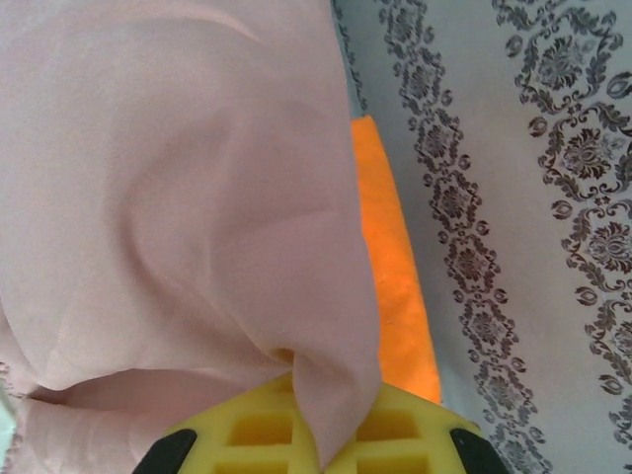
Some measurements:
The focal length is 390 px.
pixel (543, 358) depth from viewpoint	11.2 inches
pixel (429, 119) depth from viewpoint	14.0 inches
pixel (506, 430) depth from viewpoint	13.2 inches
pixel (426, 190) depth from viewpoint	14.9 inches
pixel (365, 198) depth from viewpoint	12.1 inches
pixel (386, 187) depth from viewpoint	12.6 inches
